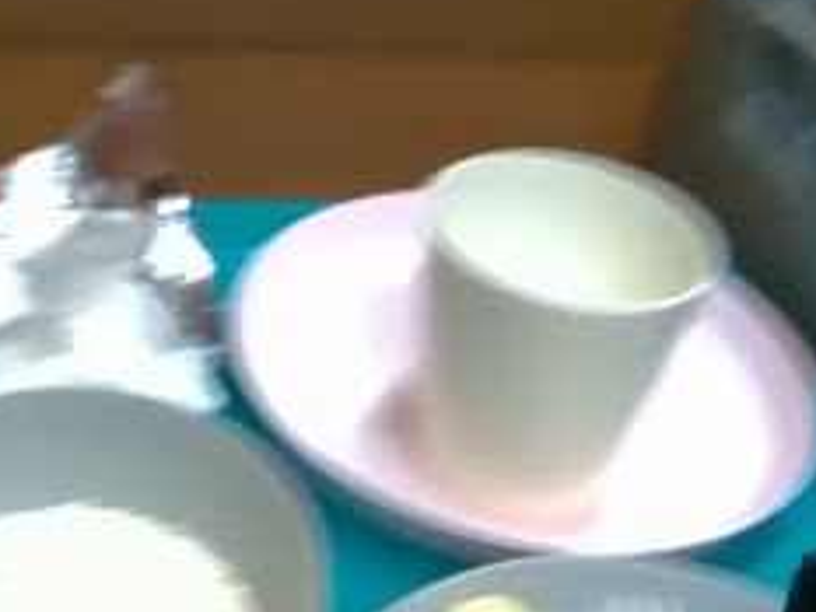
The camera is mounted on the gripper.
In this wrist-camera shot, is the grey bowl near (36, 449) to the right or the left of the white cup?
left
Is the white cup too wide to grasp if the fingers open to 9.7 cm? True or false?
false
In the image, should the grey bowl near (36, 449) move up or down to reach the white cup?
up
